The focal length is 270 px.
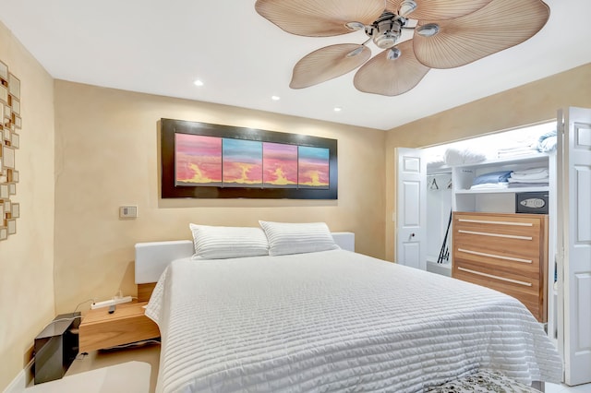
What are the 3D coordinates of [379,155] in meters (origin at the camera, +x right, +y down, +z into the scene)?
(1.22, -0.60, 3.93)

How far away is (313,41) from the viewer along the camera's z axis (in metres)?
1.77

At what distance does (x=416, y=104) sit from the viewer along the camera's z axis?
292cm

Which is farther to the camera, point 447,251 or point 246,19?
point 447,251

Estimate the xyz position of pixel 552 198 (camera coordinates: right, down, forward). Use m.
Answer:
(2.31, 0.02, 2.44)

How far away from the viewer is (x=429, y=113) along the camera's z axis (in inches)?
128

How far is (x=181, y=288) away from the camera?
1.64 meters

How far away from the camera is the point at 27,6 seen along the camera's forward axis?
146 cm

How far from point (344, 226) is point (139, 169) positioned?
246 cm

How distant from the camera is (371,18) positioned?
3.81 ft

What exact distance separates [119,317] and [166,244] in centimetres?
66

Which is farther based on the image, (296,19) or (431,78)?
(431,78)

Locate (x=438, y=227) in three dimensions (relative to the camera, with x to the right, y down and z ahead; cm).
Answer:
(233, 51, 443)

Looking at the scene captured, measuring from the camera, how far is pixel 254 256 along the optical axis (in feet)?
8.42

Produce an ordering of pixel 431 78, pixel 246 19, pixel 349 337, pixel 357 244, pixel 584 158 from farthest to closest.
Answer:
pixel 357 244 > pixel 431 78 > pixel 584 158 > pixel 246 19 > pixel 349 337

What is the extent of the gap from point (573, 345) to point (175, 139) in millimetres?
3550

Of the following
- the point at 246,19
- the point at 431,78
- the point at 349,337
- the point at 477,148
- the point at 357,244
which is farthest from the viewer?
the point at 357,244

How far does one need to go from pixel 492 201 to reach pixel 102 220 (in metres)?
4.19

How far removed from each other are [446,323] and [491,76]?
6.87 ft

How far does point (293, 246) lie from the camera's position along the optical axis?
2.71 metres

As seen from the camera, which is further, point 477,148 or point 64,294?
point 477,148

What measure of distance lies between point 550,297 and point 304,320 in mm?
2387

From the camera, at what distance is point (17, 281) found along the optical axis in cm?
176
